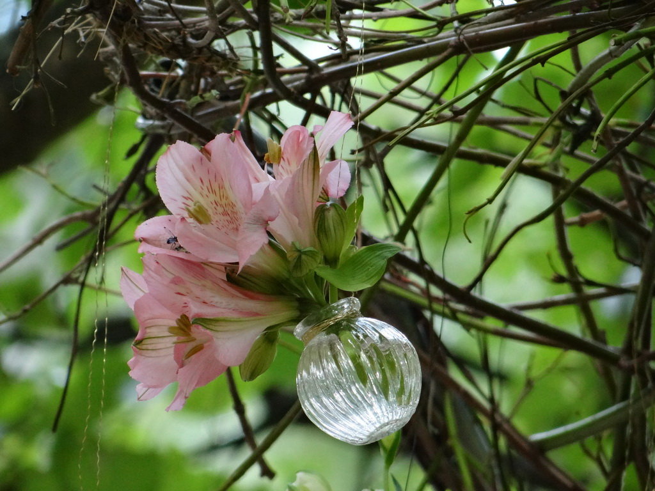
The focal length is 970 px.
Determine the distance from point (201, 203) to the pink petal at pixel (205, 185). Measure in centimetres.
about 1.1 cm
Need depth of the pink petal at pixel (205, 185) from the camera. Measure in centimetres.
about 57.1 cm
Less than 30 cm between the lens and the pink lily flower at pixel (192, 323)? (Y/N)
N
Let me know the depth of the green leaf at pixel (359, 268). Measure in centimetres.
about 56.5 cm
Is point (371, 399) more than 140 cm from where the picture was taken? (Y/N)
N
